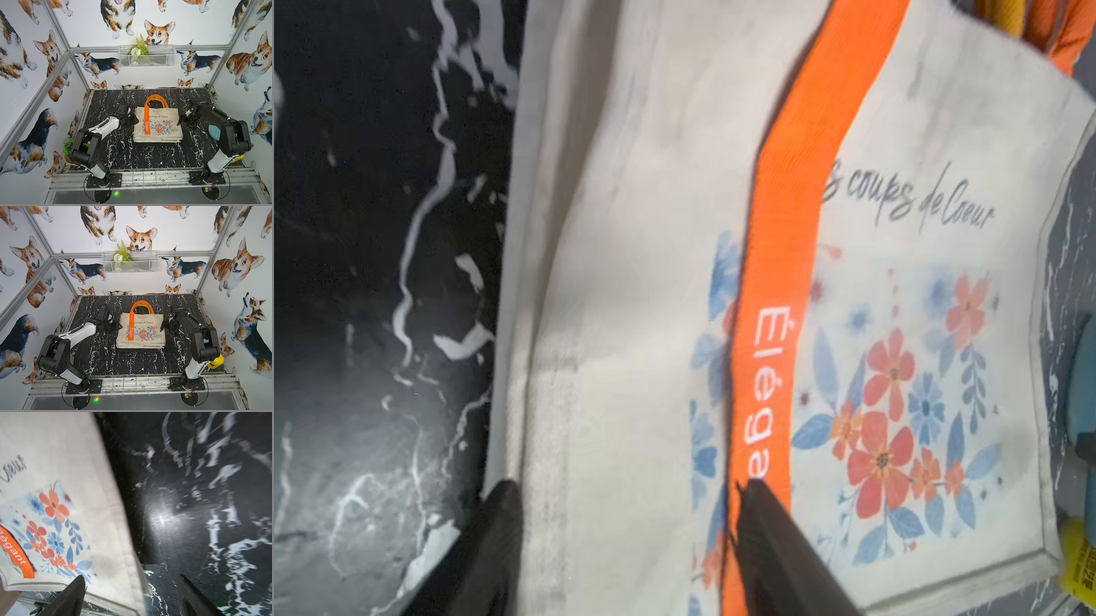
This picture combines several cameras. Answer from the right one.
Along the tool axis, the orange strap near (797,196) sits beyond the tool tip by 8.6 cm.
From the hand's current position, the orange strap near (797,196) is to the right.
